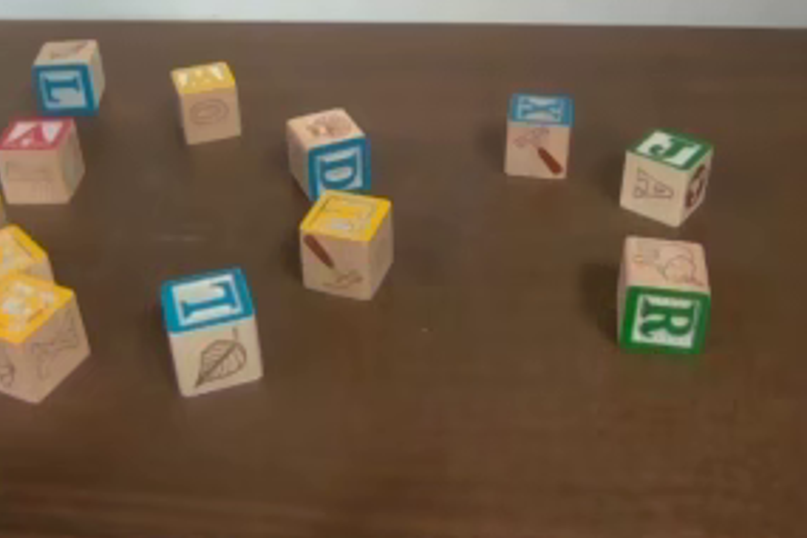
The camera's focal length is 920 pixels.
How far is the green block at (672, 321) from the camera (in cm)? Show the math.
True size ≈ 3.0 cm
Opposite edges: (623, 317), (705, 325)
Size in the image = √((705 - 623)² + (325 - 317)²) = 82 px
Depth = focal length × true size / size in the image = 920 × 3.0 / 82 = 33.7 cm
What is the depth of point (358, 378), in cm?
33.8
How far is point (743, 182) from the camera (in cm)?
45.2
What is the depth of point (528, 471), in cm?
30.0
